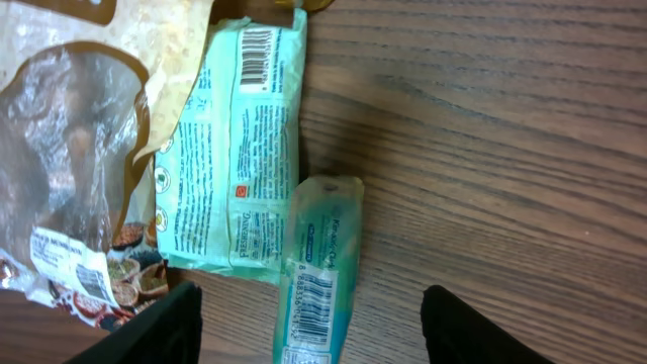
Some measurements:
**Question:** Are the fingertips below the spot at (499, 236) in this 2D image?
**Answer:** yes

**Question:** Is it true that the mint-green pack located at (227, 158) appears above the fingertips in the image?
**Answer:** yes

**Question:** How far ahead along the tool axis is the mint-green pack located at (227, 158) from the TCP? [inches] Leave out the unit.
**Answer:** 2.8

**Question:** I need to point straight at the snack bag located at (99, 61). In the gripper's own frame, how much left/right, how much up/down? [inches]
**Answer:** 4.0 left, then 2.3 up

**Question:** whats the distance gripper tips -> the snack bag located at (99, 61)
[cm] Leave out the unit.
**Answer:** 14.4

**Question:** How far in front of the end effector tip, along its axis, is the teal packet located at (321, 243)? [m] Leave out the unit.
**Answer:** 0.025

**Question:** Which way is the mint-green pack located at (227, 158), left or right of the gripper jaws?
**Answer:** left

